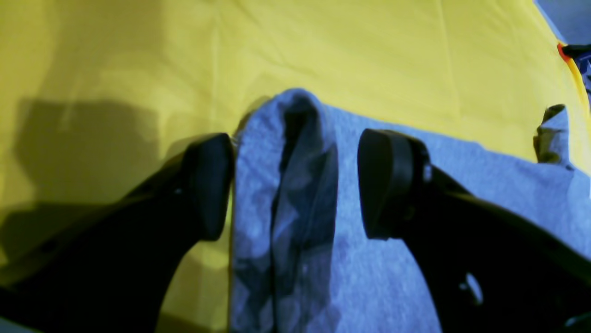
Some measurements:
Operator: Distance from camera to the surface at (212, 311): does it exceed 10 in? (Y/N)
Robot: N.
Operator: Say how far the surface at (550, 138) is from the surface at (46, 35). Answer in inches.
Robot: 19.1
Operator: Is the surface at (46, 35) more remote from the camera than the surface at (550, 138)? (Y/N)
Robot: N.
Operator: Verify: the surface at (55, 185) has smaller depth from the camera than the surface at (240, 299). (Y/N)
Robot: Y.
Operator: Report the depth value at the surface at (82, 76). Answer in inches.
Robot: 4.1
